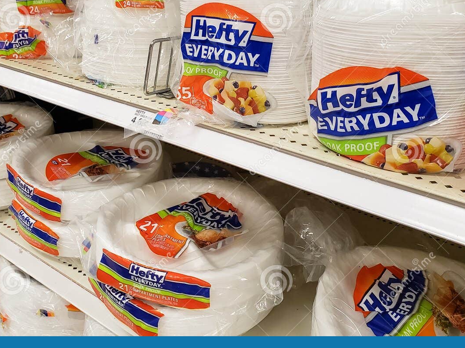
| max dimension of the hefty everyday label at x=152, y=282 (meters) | 0.150 |
